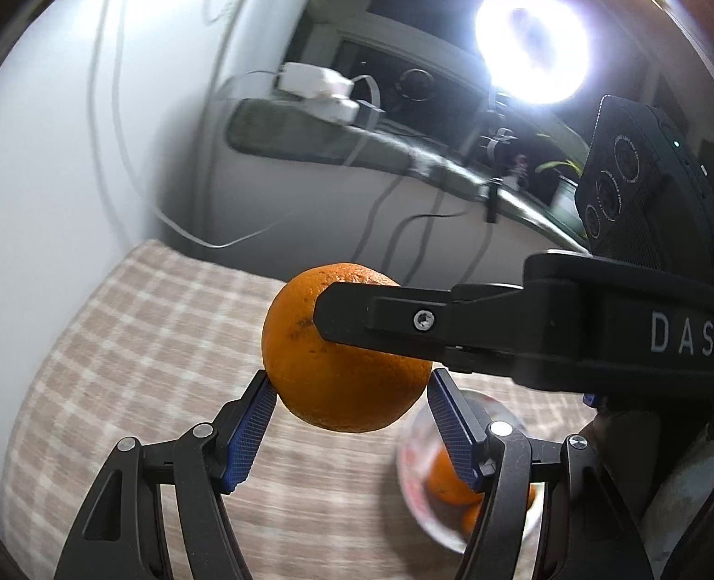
Out of the spot at pixel [334, 224] and the spot at pixel [141, 132], which one is the farther away? Tell me briefly. Answer: The spot at pixel [334, 224] is further away.
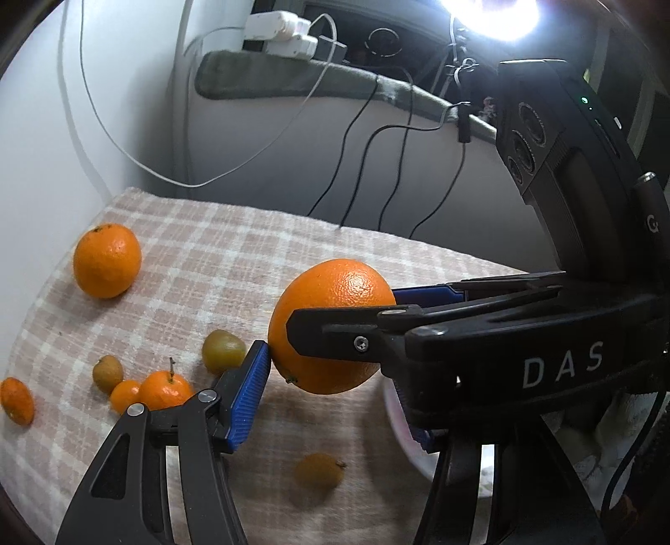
Out of the spot at pixel [324, 474] and the spot at pixel [356, 310], which one is the farther away? Tell me briefly. Answer: The spot at pixel [324, 474] is further away.
